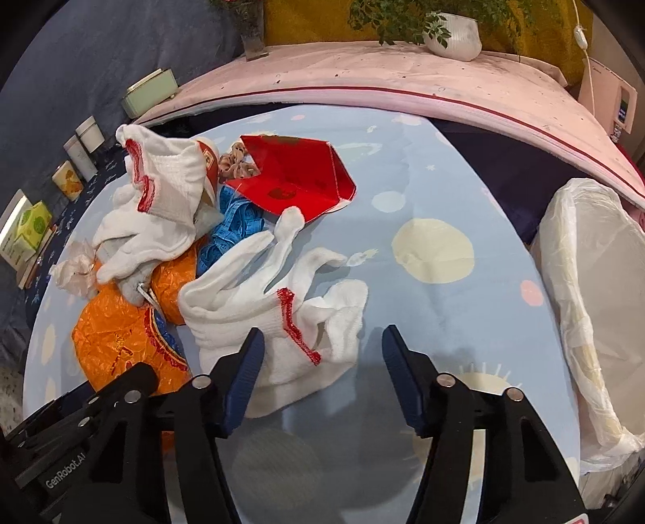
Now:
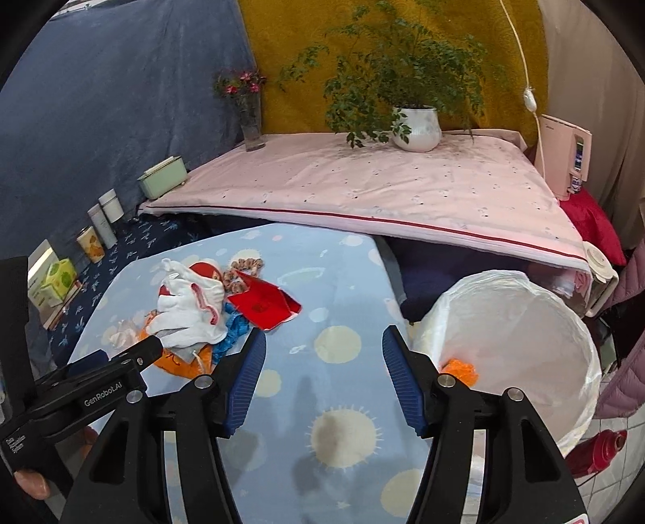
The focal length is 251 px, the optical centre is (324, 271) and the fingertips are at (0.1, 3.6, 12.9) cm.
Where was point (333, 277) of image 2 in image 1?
[397, 153]
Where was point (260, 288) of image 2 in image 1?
[285, 159]
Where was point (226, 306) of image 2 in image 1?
[222, 194]
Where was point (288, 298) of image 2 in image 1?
[339, 169]
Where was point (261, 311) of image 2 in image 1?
[285, 198]
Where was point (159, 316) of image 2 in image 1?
[107, 218]
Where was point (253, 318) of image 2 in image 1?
[272, 207]
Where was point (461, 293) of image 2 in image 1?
[573, 197]
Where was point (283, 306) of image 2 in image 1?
[328, 185]
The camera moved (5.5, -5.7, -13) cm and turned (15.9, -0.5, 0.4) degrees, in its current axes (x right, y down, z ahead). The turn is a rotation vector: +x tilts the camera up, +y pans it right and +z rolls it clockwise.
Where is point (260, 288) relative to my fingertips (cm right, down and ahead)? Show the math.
In image 1: (285, 159)
Lens distortion: too large to triangulate
Depth ≈ 32.2 cm
Right of the camera ≈ -8.4 cm
Down from the camera ≈ 2.3 cm
From the fingertips = (right, down, depth) − fingertips = (-8.4, 2.3, 32.2) − (0.1, 3.6, 12.9) = (-8.5, -1.3, 19.3) cm
Is that point where the fingertips would close? no
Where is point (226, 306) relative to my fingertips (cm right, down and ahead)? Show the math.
In image 1: (222, 194)
Lens distortion: too large to triangulate
Depth ≈ 31.3 cm
Right of the camera ≈ -13.0 cm
Down from the camera ≈ 4.8 cm
From the fingertips = (right, down, depth) − fingertips = (-13.0, 4.8, 31.3) − (0.1, 3.6, 12.9) = (-13.1, 1.2, 18.4) cm
Is that point where the fingertips would close? no
